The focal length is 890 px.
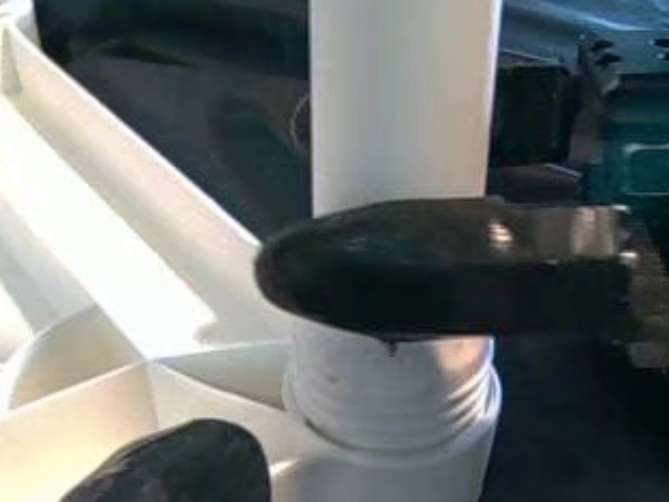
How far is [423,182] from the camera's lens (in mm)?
176

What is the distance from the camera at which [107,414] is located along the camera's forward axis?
21.9cm

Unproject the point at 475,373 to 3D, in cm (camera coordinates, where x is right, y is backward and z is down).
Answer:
(3.3, -20.6, 2.9)

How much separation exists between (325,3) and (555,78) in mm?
73

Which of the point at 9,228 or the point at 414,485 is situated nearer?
the point at 414,485

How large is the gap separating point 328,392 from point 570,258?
70mm

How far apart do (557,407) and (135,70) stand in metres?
0.279

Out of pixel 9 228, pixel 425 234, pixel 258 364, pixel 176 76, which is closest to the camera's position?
pixel 425 234

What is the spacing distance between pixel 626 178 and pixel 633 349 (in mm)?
35

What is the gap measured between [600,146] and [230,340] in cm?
11.8

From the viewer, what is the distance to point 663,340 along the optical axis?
6.66 inches

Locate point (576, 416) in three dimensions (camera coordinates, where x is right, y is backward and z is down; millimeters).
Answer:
(74, -260, 51)

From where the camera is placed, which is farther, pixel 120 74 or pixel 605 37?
pixel 120 74

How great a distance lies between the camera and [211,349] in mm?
232

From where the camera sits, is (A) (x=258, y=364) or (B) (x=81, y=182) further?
(B) (x=81, y=182)

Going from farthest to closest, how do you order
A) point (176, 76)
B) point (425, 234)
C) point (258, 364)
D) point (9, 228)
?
point (176, 76), point (9, 228), point (258, 364), point (425, 234)

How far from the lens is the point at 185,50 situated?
473mm

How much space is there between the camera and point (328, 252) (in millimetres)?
160

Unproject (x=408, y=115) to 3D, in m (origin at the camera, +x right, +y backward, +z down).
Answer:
(0.014, -0.170, -0.025)

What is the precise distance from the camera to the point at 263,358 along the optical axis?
0.228 metres

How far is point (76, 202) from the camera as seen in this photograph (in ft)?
1.042

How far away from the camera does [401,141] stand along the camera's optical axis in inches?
6.79

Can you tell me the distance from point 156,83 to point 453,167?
11.17 inches
